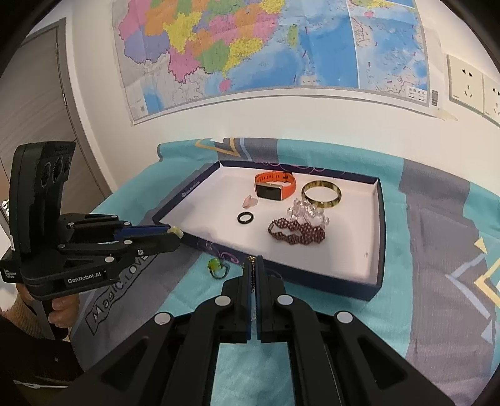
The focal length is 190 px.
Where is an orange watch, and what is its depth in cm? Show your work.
Position in the image: (266, 190)
Opposite edges: (254, 185), (295, 185)
Apparent size = 295 - 254 = 41 px
True size ~ 6.2 cm
Distance from the camera = focal length * true size / apparent size = 190 * 6.2 / 41 = 28.7 cm
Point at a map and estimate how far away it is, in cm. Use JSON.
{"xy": [179, 61], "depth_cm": 34.9}
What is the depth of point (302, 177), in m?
0.30
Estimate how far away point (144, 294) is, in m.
0.20
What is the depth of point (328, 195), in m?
0.28
